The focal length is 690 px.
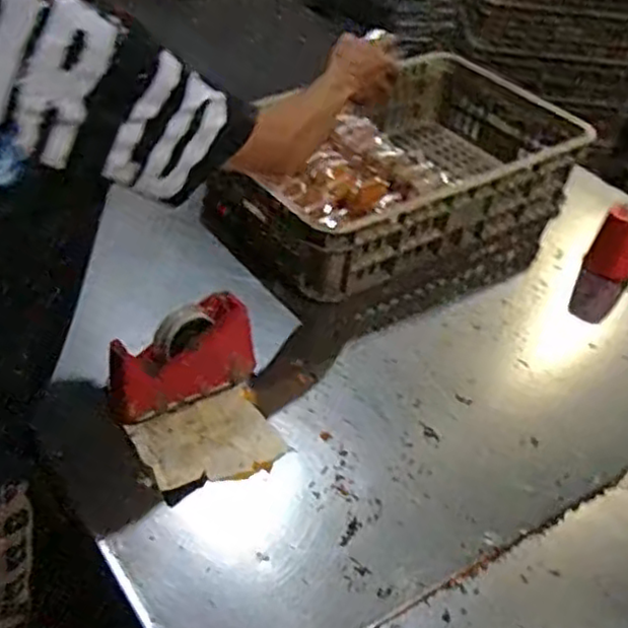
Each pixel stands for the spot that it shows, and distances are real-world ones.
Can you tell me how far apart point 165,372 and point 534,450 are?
495 mm

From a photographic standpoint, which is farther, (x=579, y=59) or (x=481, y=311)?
(x=579, y=59)

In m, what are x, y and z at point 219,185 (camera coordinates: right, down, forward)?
(-0.163, -0.202, 1.211)

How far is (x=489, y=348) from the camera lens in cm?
106.3

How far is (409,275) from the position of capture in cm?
118.9

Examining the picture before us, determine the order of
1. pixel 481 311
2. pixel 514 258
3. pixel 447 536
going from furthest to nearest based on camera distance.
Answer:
pixel 514 258, pixel 481 311, pixel 447 536

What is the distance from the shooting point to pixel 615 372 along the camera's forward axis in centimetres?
105.2

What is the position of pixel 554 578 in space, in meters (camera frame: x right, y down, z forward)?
(0.278, 0.311, 0.777)

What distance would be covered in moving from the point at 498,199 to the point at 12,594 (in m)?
0.99

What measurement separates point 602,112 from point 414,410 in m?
2.05

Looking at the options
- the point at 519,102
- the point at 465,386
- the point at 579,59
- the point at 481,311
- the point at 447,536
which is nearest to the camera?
the point at 447,536

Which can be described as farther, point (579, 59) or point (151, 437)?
point (579, 59)

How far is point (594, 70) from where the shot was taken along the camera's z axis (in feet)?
8.43

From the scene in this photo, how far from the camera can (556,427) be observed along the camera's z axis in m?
0.95

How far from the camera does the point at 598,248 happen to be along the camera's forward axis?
122.6 cm

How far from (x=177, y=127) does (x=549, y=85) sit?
2084 mm

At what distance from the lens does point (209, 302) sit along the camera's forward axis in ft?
3.07

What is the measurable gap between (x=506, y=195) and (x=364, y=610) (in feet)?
2.53

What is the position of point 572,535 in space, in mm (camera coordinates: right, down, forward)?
(314, 275, 828)

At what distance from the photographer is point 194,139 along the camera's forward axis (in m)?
0.85

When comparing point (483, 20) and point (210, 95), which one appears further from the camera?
point (483, 20)

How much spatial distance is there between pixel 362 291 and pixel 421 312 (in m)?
0.10

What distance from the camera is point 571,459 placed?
91.4 centimetres
